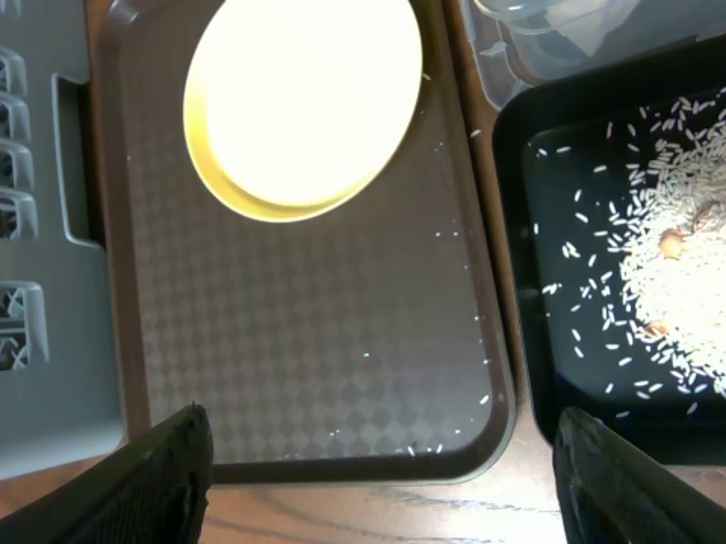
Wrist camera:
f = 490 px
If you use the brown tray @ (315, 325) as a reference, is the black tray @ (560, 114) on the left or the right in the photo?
right
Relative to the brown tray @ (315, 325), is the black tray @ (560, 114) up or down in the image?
up
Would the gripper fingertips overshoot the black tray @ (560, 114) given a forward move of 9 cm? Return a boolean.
false
